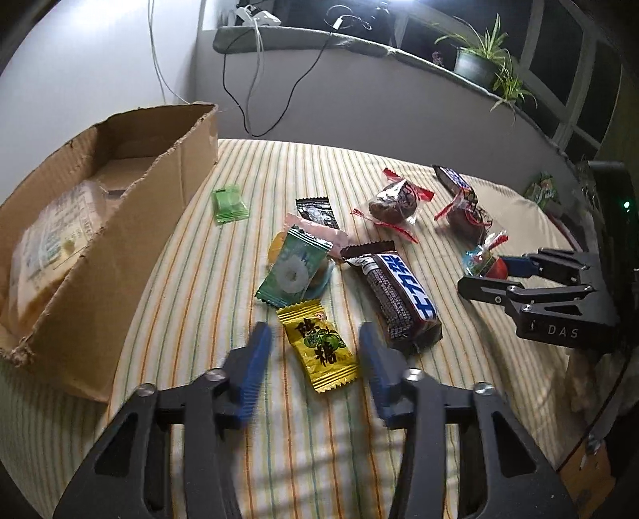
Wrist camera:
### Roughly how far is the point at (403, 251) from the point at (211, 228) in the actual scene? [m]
About 0.147 meters, straight-line.

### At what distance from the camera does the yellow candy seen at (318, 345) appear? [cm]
About 11.2 centimeters from the camera.

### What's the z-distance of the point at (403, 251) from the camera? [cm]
That's 18.7 centimeters.

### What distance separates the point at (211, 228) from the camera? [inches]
That's 6.6 inches.

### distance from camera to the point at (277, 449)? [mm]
That's 84 millimeters.

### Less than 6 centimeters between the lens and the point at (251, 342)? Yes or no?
No

